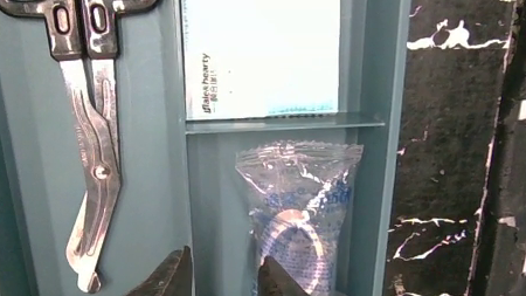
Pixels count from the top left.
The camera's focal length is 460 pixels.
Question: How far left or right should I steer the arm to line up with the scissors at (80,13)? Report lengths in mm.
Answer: left: 53

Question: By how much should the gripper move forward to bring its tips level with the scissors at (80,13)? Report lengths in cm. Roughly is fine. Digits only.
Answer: 8

